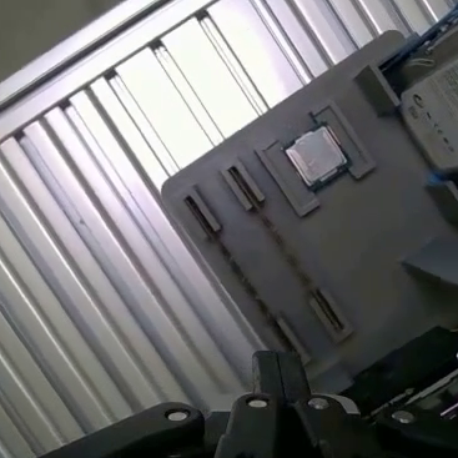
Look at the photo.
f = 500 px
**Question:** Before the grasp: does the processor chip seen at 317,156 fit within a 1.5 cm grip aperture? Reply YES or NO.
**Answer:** NO

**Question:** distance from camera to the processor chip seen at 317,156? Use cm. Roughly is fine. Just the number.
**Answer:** 34

